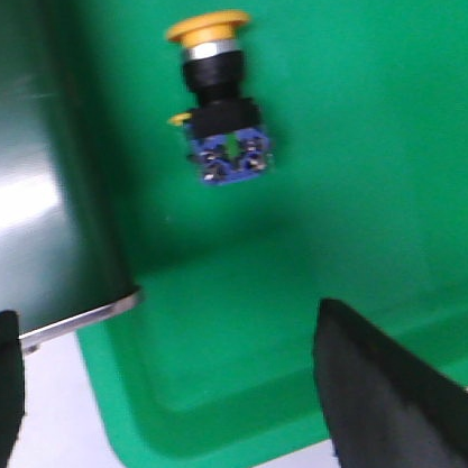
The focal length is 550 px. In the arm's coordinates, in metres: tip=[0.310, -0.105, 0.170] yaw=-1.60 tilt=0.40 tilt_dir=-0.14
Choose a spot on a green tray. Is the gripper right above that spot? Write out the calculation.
Green tray: at (384, 46)
Going straight down, the gripper lands at: (162, 272)
Error right in the image ≈ 0.116 m
Error up in the image ≈ 0.111 m
Image right, in the arm's axes = (cos(yaw), sin(yaw)) = (cos(-1.60), sin(-1.60)) = (-0.029, -1.000)
Image up, in the arm's axes = (-sin(yaw), cos(yaw)) = (1.000, -0.029)
Move = error right × image right + error up × image up = 0.116 × (-0.029, -1.000) + 0.111 × (1.000, -0.029) = (0.108, -0.119) m
Goal = tip + move = (0.310, -0.105) + (0.108, -0.119) = (0.418, -0.224) m
Distance to move = √(0.108² + (-0.119)²) = 0.161 m
Lined up (within 0.02 m)? 0.161 ≥ 0.02, so no
